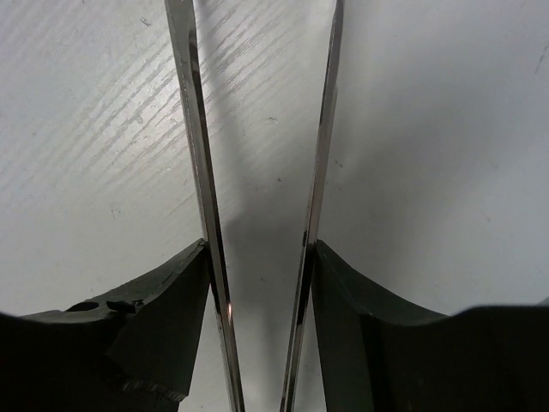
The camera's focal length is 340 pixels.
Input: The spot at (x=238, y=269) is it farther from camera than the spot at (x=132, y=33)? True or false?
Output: True.
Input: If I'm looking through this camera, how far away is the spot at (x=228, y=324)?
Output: 174 millimetres.
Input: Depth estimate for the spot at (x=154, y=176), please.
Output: 159 millimetres.
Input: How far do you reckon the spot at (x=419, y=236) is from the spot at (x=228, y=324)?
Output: 107 millimetres.
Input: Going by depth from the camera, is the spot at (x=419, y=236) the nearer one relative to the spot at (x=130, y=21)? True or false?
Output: False.
